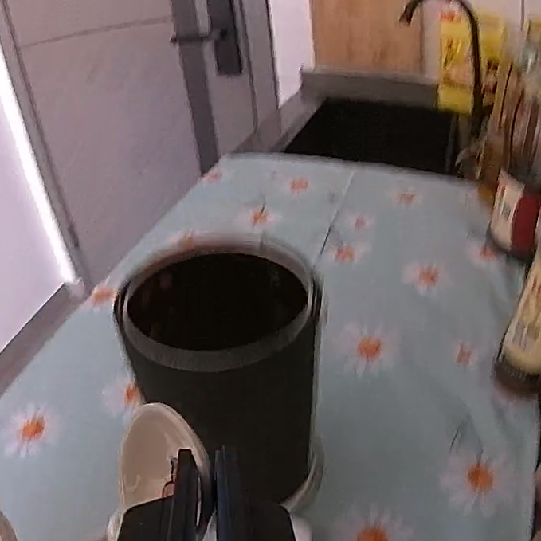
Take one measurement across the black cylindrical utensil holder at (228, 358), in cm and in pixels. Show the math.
Actual size ≈ 9.3 cm
Edge pixels: (131, 366), (316, 375)
Size in pixels = sqrt((316 - 131)^2 + (375 - 366)^2) = 185 px
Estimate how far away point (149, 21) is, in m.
1.13
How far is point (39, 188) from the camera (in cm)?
172.9
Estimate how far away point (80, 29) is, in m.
1.21
